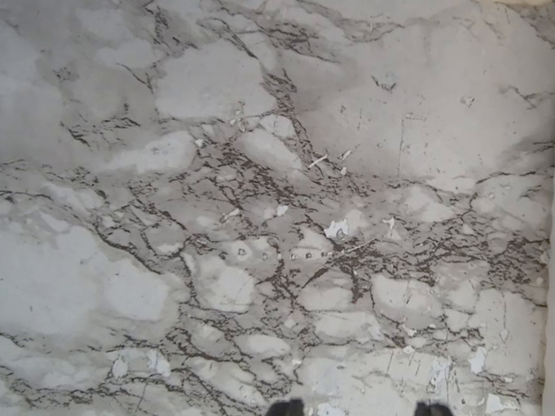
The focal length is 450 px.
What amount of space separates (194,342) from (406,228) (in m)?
0.119

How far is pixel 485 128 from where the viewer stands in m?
0.233

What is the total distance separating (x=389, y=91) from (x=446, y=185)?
5.7 centimetres

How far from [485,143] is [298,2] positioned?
0.412 ft

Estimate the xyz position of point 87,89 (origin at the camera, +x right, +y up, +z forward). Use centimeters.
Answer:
(-9.1, 5.6, 24.0)

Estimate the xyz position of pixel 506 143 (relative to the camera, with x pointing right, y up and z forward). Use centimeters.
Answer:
(12.9, 3.4, 23.2)

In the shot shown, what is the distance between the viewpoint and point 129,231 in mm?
239

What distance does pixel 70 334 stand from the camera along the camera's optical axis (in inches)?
9.41

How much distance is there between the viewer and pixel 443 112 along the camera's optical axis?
0.767 feet

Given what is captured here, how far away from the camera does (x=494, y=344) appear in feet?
0.759

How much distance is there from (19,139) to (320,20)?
0.159m

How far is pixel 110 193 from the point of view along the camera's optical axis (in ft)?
0.784

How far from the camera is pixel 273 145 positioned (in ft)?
0.776

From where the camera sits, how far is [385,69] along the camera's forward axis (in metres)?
0.235

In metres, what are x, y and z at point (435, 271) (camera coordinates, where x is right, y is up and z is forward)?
(0.086, -0.032, 0.233)

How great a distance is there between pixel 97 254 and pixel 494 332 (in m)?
0.206

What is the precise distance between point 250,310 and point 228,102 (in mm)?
100

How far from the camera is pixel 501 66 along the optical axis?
0.233 metres
